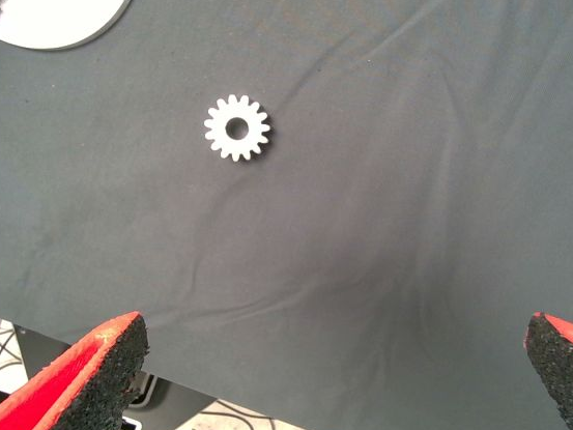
The camera sees the spot at 325,294 at a depth of 31 centimetres.
The photo places the spot at 390,108 at a depth of 28 centimetres.
The distance between the lens and the spot at 270,337 is 31 centimetres.
A straight line from the spot at 325,294 to the spot at 390,108 would be 14 centimetres long.
The spot at 209,189 has a depth from the camera of 29 centimetres.
The camera depth at the spot at 12,72 is 28 centimetres.
